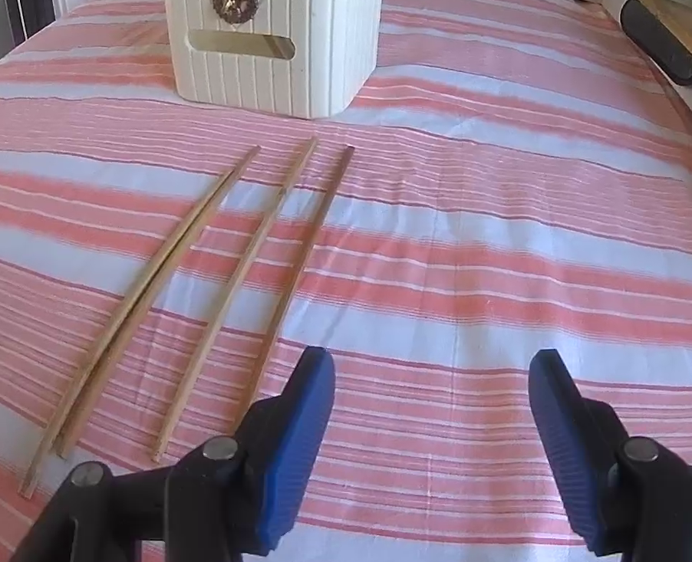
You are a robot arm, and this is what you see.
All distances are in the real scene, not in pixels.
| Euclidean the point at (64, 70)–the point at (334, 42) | 33.2 centimeters. |
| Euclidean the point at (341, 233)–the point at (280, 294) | 5.4 centimeters. |
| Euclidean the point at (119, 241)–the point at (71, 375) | 9.0 centimeters. |
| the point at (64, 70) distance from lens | 41.2 centimeters. |
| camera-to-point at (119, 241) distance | 26.2 centimeters. |
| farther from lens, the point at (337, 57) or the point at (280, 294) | The point at (337, 57). |
